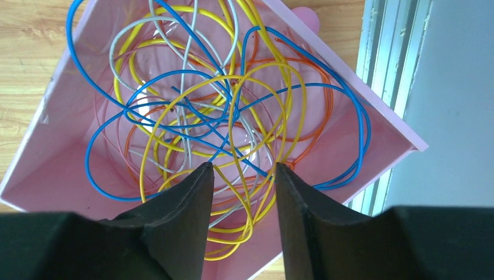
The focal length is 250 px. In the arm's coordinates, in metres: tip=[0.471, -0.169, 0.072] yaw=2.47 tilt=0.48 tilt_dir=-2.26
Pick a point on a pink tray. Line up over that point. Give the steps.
Pink tray: at (35, 157)
Where the gripper would land: (236, 139)
Offset right in the picture: about -0.110 m
Offset up in the picture: about 0.013 m (measured in the arm's xy plane; from this camera angle, the point appears below the landing spot)
Picture right, in the arm's axes = (cos(yaw), sin(yaw)) = (cos(2.47), sin(2.47)) = (-0.783, 0.622)
Picture up, in the arm's axes = (-sin(yaw), cos(yaw)) = (-0.622, -0.783)
Move = offset right * picture right + offset up * picture up = -0.110 * (-0.783, 0.622) + 0.013 * (-0.622, -0.783) = (0.078, -0.079) m
New position = tip + move = (0.471, -0.169) + (0.078, -0.079) = (0.549, -0.248) m
Length of the move = sqrt(0.078^2 + (-0.079)^2) = 0.111 m
Lined up already (within 0.02 m)? 0.111 >= 0.02, so no
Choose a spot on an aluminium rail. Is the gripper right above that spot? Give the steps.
Aluminium rail: at (384, 70)
Where the gripper would land: (236, 139)
Offset right in the picture: about 0.125 m
Offset up in the picture: about 0.045 m
Picture right, in the arm's axes = (cos(yaw), sin(yaw)) = (cos(2.47), sin(2.47)) = (-0.783, 0.622)
Picture up, in the arm's axes = (-sin(yaw), cos(yaw)) = (-0.622, -0.783)
Move = offset right * picture right + offset up * picture up = 0.125 * (-0.783, 0.622) + 0.045 * (-0.622, -0.783) = (-0.126, 0.043) m
New position = tip + move = (0.471, -0.169) + (-0.126, 0.043) = (0.345, -0.126) m
Length of the move = sqrt((-0.126)^2 + 0.043^2) = 0.133 m
Lined up (within 0.02 m)? 0.133 >= 0.02, so no
